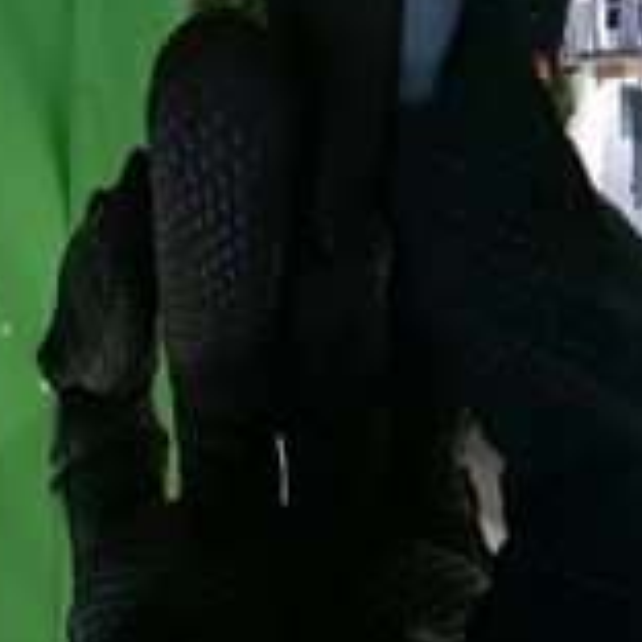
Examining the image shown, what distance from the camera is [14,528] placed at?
1117 mm

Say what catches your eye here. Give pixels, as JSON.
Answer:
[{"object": "pale-blue flower", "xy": [430, 10]}]

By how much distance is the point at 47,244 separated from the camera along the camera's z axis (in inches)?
42.17

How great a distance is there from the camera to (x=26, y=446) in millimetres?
1110

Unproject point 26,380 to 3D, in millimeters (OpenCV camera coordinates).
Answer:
(-730, 85, 1086)

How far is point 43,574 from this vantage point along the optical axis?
1189 millimetres

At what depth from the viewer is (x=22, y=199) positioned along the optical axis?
1016mm

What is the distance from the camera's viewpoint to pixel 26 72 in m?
0.98

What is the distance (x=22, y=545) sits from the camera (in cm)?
113.9

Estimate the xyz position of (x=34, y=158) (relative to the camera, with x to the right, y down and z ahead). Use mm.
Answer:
(-678, -216, 1023)

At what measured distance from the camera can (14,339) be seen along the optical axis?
3.442 ft
